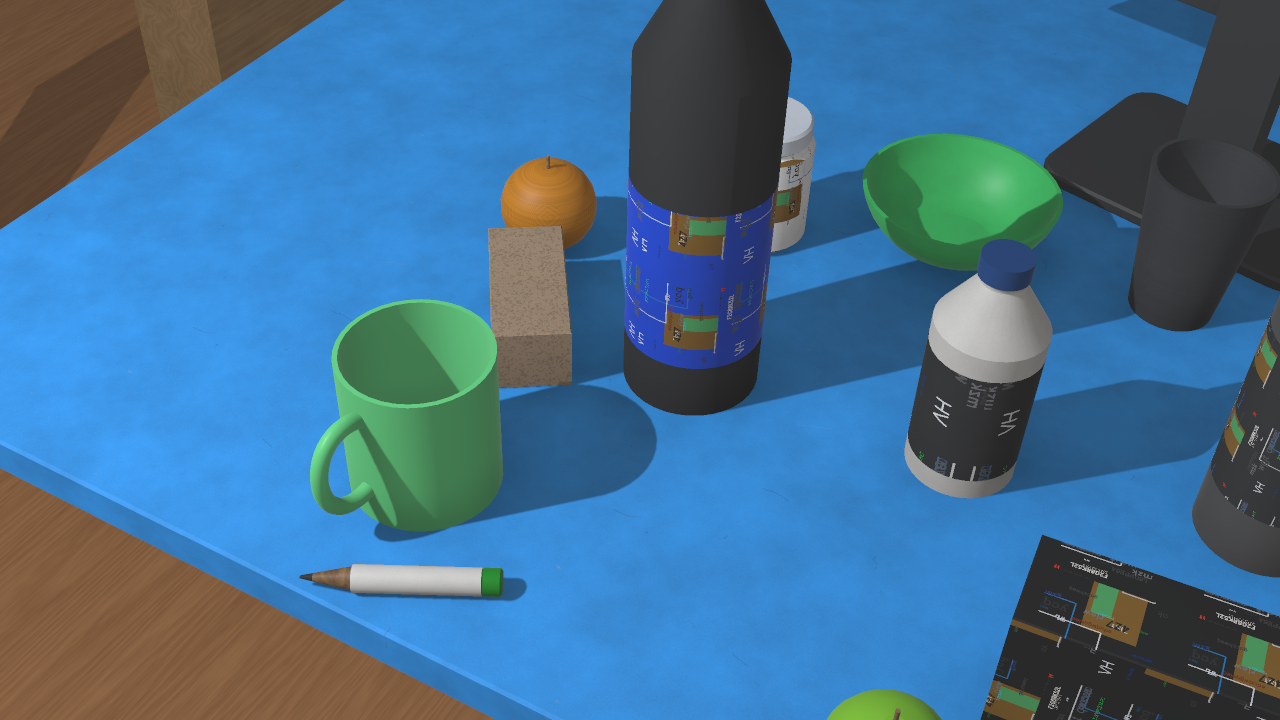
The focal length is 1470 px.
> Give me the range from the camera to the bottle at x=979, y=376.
That's 0.816 metres.
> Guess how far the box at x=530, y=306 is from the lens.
Looks like 0.932 metres.
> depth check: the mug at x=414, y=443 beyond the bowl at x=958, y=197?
No
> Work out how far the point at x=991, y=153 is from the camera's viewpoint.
The camera is 1.088 metres from the point at x=991, y=153.
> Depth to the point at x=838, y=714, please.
Around 0.702 metres.
